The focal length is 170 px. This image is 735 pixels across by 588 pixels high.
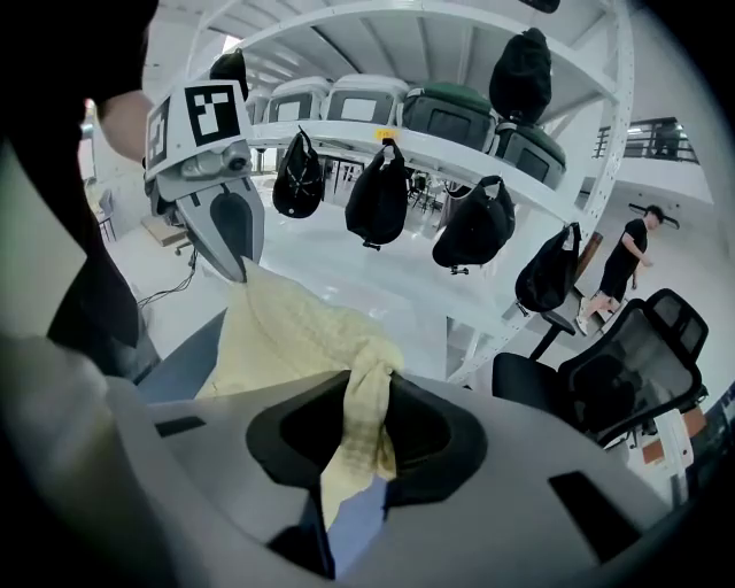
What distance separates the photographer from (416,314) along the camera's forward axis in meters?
1.11

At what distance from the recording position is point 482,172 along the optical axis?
1.026 ft

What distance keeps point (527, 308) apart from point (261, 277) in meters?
0.63

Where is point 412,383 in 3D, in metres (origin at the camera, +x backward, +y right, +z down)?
(-0.088, 0.024, 0.053)

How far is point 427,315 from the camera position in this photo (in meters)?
1.12

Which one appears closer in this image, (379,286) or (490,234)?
(490,234)

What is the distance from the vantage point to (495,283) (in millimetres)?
792

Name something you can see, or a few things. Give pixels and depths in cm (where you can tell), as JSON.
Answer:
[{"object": "pants", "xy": [292, 334], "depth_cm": 13.1}, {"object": "person", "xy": [629, 258]}]

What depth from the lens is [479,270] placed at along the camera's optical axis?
2.803ft

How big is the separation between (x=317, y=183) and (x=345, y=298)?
0.72 m

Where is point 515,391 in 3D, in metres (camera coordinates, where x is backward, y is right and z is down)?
(-0.485, 0.549, 0.391)

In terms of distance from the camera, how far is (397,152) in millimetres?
343

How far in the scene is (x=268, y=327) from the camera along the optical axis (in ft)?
0.46

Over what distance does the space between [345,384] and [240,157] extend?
0.21 metres

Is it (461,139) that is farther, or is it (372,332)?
(461,139)

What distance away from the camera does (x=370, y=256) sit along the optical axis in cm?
64.1

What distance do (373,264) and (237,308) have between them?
0.49 m
